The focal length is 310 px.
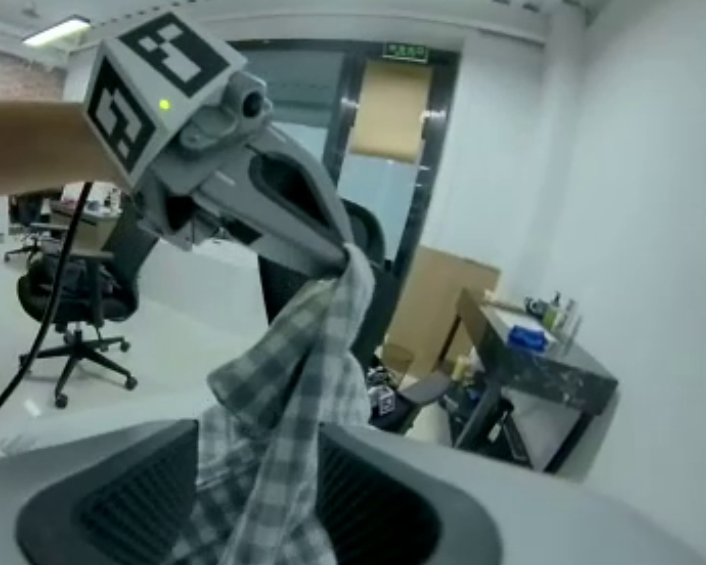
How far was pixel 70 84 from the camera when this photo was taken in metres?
2.51

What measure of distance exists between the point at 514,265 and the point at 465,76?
4.553 ft

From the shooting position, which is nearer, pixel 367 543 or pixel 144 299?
pixel 367 543

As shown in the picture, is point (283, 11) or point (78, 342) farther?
point (283, 11)

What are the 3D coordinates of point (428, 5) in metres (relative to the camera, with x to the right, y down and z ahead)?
(0.714, -2.058, 1.926)

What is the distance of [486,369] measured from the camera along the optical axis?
1199 millimetres

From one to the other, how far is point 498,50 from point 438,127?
766 millimetres

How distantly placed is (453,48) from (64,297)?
3.15 meters

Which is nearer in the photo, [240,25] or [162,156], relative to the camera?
[162,156]

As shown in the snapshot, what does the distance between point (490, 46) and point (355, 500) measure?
2.84 metres

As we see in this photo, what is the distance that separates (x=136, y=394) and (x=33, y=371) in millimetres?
605

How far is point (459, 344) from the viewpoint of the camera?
2.16m

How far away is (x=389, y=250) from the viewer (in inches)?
109.23

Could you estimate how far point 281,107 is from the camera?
265.9cm

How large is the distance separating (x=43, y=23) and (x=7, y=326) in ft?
12.38

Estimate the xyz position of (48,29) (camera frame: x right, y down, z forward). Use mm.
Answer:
(-2704, -2517, 1455)

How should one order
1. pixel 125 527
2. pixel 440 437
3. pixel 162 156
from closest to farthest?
pixel 125 527, pixel 162 156, pixel 440 437

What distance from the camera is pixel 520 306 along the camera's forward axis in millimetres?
1829

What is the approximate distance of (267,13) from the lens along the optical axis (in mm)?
2082

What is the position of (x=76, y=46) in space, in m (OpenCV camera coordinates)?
(-3.338, -3.177, 2.300)

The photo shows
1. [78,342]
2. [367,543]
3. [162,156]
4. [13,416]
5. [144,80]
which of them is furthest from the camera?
[78,342]

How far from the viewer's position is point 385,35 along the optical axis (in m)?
2.23

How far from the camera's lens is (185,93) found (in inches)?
4.78
